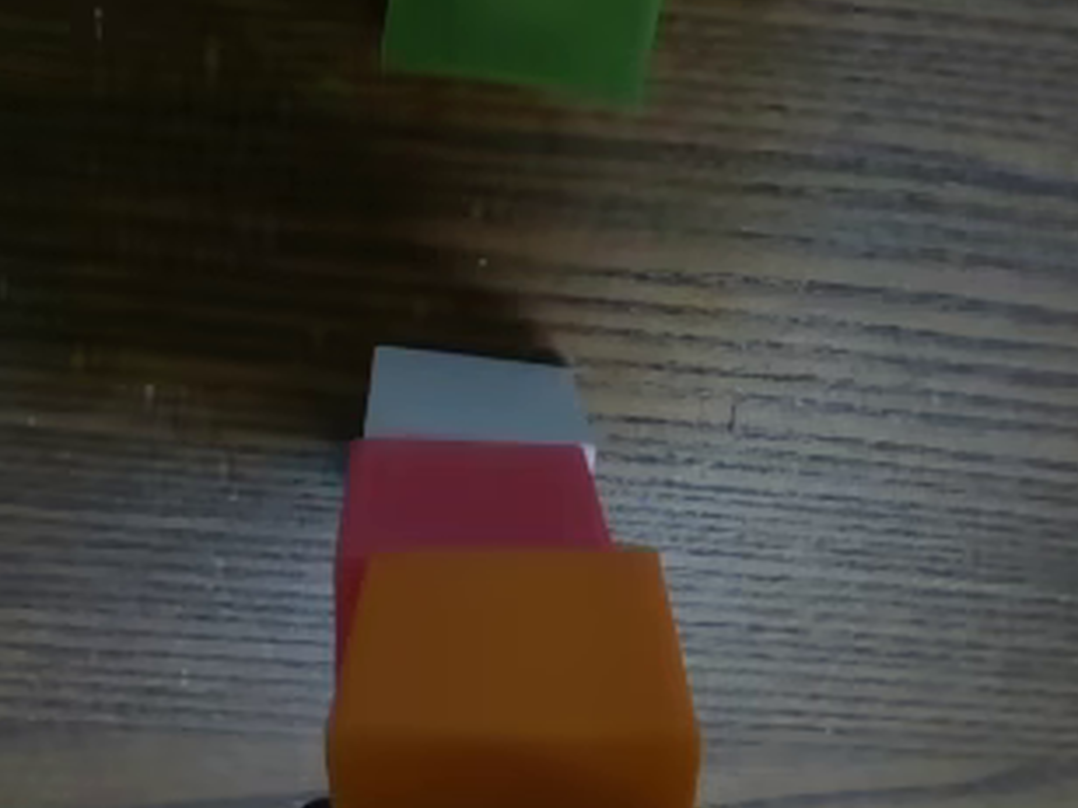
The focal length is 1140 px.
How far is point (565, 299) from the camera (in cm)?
14.5
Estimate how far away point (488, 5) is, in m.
0.107
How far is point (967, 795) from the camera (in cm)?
18.1
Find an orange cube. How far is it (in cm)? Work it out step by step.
Location: (512, 718)
Edges: (330, 774), (694, 774)
Apparent span = 694 - 330 = 364 px
Real span ≈ 2.5 cm
Distance = focal length · real span / apparent span = 1140 · 2.5 / 364 = 7.8 cm
